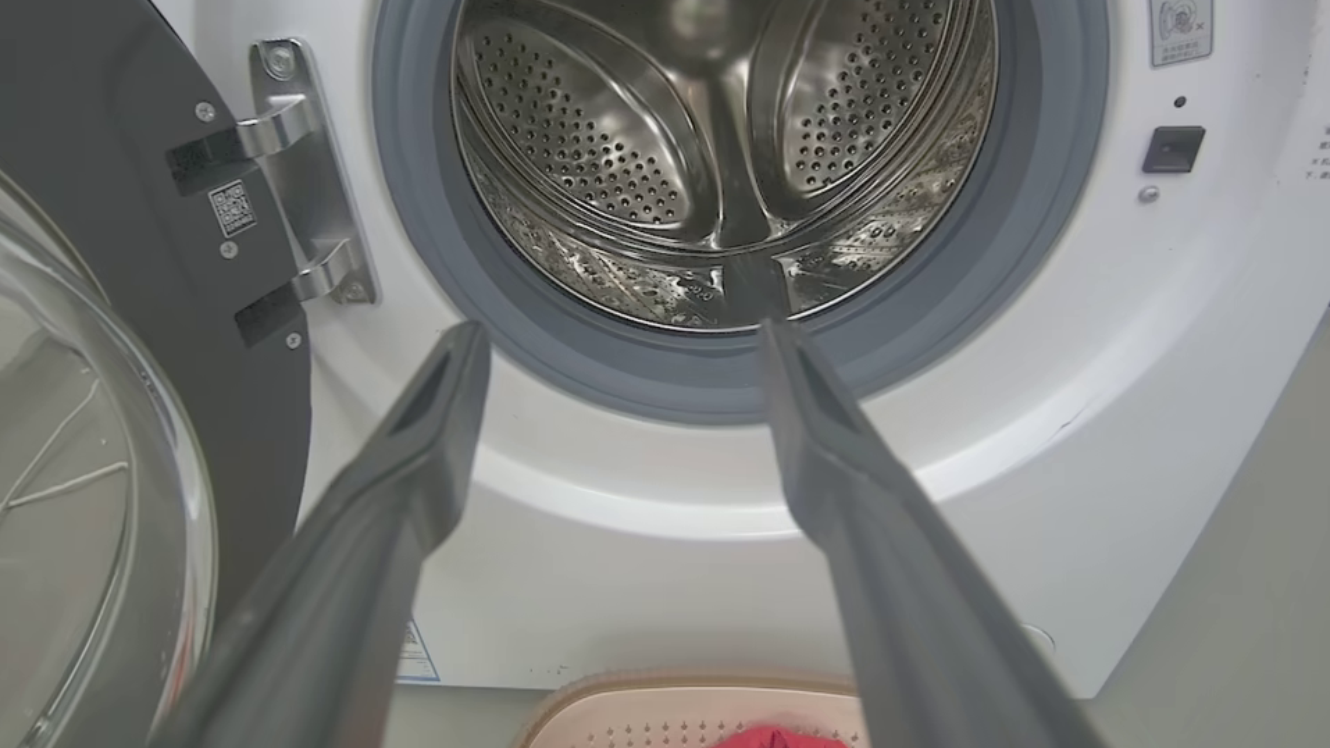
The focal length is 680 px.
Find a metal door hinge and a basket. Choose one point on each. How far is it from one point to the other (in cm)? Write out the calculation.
Metal door hinge: pixel (286, 135), depth: about 31.1 cm
Basket: pixel (626, 723), depth: about 46.1 cm
Offset across the image: about 39.5 cm
Depth offset = 46.1 - 31.1 = 15.0 cm
Total distance = sqrt(offset across the image^2 + depth offset^2) = sqrt(39.5^2 + 15.0^2) = 42.3 cm
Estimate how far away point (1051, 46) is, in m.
0.29
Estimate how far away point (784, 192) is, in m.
0.75
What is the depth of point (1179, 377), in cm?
35.2
